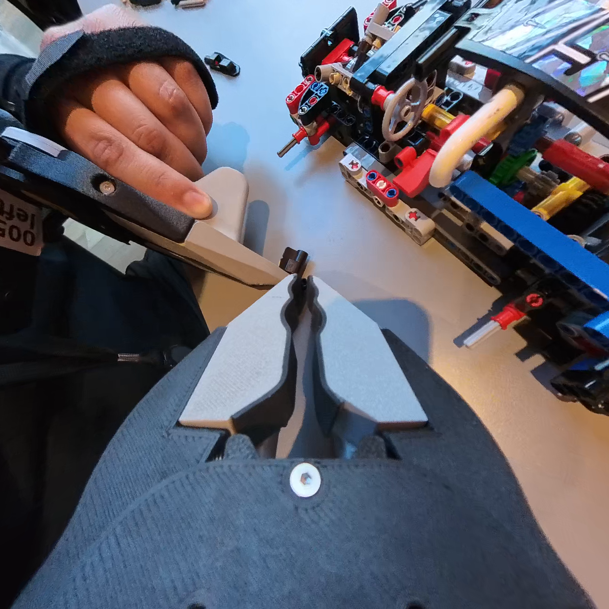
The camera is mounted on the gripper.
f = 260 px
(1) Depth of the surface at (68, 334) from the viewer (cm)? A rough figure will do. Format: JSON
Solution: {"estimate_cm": 17}
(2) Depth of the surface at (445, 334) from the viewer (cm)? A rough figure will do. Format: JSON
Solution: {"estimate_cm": 13}
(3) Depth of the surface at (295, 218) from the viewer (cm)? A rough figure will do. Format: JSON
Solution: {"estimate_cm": 18}
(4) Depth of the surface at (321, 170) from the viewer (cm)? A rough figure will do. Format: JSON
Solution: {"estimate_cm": 18}
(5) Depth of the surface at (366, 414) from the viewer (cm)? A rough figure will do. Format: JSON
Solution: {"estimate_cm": 7}
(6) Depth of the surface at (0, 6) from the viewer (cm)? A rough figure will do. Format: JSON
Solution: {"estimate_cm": 239}
